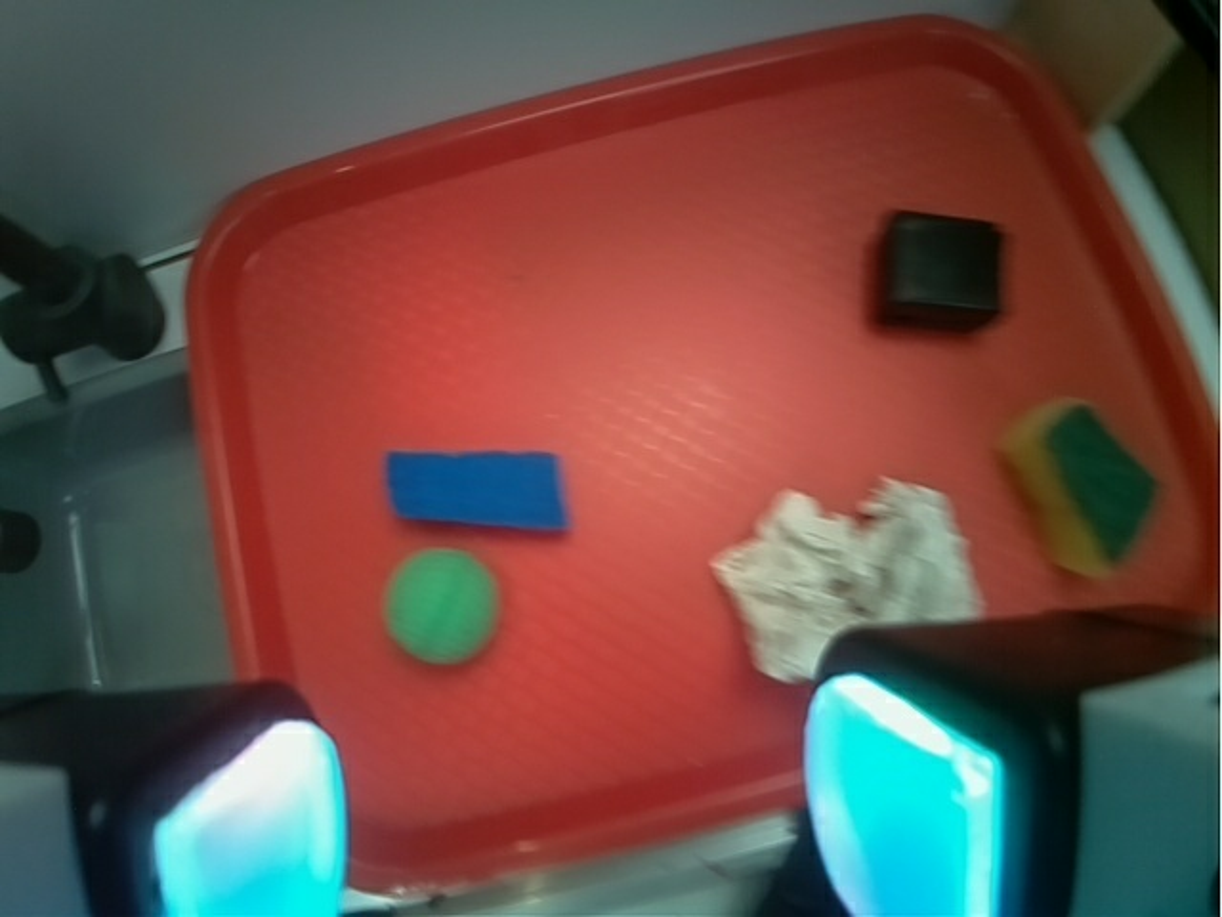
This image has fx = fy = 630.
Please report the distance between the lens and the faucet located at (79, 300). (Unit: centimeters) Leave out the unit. 25.4
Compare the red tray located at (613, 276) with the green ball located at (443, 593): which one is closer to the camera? green ball
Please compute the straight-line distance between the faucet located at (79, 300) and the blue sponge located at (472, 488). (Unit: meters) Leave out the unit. 0.190
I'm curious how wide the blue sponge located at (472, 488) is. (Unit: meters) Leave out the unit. 0.028
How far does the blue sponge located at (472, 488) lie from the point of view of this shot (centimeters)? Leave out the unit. 25.0
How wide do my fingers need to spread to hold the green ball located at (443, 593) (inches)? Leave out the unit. 1.5
